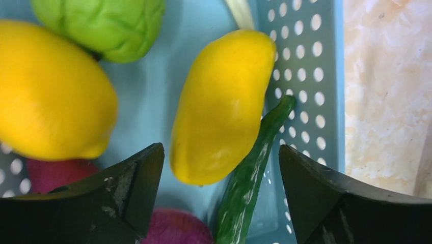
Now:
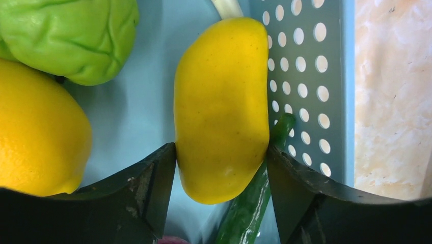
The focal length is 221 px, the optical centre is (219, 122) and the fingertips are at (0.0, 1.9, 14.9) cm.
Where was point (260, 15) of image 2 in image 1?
[266, 13]
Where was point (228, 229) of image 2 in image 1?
[230, 206]
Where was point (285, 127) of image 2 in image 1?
[287, 107]
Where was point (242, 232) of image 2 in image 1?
[243, 208]
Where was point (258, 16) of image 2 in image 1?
[264, 14]
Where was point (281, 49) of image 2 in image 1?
[284, 40]
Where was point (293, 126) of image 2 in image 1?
[293, 107]
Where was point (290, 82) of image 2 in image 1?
[291, 69]
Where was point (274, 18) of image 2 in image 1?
[278, 15]
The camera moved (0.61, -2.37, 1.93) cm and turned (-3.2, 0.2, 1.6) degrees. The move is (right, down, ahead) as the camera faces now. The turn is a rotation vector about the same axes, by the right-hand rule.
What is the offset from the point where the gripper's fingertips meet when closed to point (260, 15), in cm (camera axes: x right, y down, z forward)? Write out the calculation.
Match in image 1: (266, 13)
Lens distortion: small
Without the rotation = (266, 13) rotated by (3.2, -0.2, -1.6) degrees = (263, -4)
Shift in y = -4 - 15 = -19 px
Pixels from centre = -4 - 122 = -126 px
Depth = (focal length · move down - pixels from centre · move ahead) / shift = (221 · (-2.37) - (-126) · 1.93) / (-19) = (-523.77 - (-243.18)) / (-19) = -280.59 / (-19) = 14.8 cm
Right of the camera = (x - centre x) · depth / focal length = (260 - 219) · 14.8 / 221 = 2.7 cm
Down from the camera = (y - centre y) · depth / focal length = (15 - 122) · 14.8 / 221 = -7.2 cm
Offset = (right, down, depth) - fingertips = (2.7, -7.2, 14.8) - (0.0, 1.9, 14.9) = (2.7, -9.1, -0.1) cm
Between the fingers? no
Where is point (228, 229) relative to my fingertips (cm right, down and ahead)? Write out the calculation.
Match in image 1: (230, 206)
Lens distortion: small
Without the rotation = (230, 206) rotated by (3.2, -0.2, -1.6) degrees = (231, 192)
Shift in y = 192 - 229 = -37 px
Pixels from centre = 192 - 122 = 70 px
Depth = (focal length · move down - pixels from centre · move ahead) / shift = (221 · (-2.37) - 70 · 1.93) / (-37) = (-523.77 - 135.1) / (-37) = -658.87 / (-37) = 17.8 cm
Right of the camera = (x - centre x) · depth / focal length = (228 - 219) · 17.8 / 221 = 0.7 cm
Down from the camera = (y - centre y) · depth / focal length = (229 - 122) · 17.8 / 221 = 8.6 cm
Offset = (right, down, depth) - fingertips = (0.7, 8.6, 17.8) - (0.0, 1.9, 14.9) = (0.7, 6.7, 2.9) cm
Between the fingers? no
